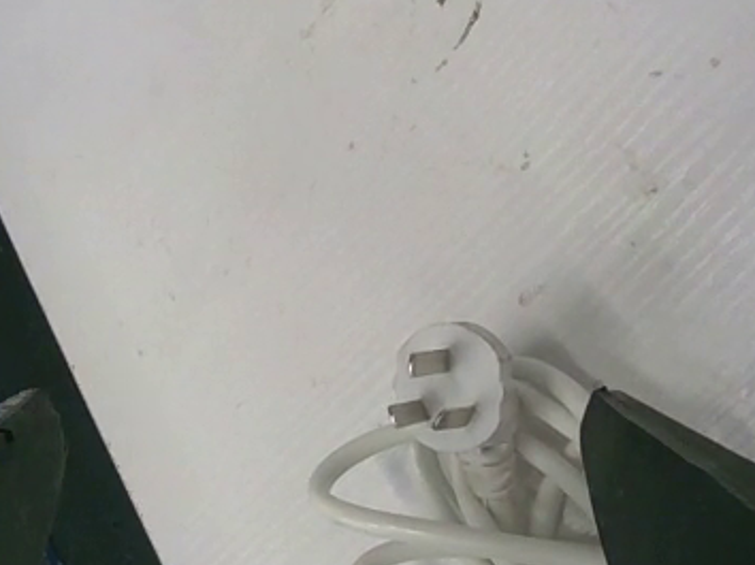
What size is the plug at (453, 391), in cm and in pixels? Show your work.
Actual size ≈ 3.4 cm
Endpoints: (453, 325), (453, 453)
Size in the image = 453 - 325 = 128 px
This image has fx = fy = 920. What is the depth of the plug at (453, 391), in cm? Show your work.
Depth = focal length × actual size / size in the image = 920 × 3.4 / 128 = 24.4 cm
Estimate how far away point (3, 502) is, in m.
0.122
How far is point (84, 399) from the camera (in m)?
0.416
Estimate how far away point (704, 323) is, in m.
0.252
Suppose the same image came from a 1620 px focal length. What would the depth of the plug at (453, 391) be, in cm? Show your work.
Depth = focal length × actual size / size in the image = 1620 × 3.4 / 128 = 43.0 cm
